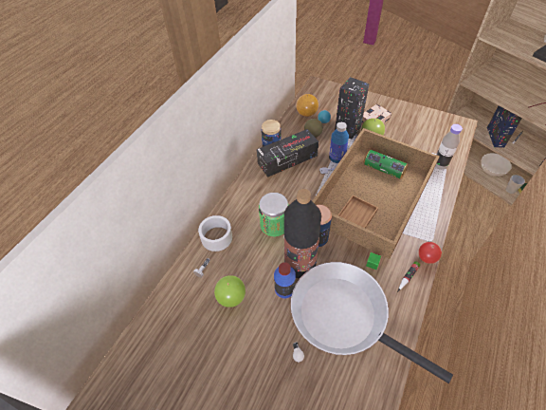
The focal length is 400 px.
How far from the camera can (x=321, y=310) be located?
1019mm

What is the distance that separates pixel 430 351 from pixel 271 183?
1.136 metres

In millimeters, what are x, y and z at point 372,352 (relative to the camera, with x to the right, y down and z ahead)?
(239, 355, 955)

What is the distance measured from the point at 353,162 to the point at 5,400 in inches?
42.47

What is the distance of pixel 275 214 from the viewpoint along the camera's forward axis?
1079 mm

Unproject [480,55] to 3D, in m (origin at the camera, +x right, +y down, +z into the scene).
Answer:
(1.088, -0.784, 2.051)

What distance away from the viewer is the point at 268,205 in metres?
1.096

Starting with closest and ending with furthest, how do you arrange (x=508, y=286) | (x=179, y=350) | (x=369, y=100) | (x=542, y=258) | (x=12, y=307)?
1. (x=12, y=307)
2. (x=179, y=350)
3. (x=542, y=258)
4. (x=508, y=286)
5. (x=369, y=100)

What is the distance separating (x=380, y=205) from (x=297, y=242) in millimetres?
402

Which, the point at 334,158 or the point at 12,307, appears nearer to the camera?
the point at 12,307

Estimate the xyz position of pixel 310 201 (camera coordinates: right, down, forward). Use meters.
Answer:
(0.083, -0.007, 0.875)

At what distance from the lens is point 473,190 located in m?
2.340

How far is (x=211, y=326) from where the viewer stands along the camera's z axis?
39.67 inches

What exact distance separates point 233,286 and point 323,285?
9.60 inches

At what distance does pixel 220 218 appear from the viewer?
1.153 m

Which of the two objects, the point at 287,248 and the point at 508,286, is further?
the point at 508,286

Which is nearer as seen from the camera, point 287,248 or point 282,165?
point 287,248

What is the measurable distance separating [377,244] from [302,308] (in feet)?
0.895

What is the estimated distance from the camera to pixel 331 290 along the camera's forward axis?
1051mm

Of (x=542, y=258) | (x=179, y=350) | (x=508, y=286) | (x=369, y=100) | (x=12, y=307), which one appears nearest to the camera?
(x=12, y=307)

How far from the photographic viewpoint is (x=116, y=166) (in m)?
0.888

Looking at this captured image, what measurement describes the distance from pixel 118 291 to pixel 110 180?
33.9cm

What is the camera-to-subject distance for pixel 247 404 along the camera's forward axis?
89.5cm
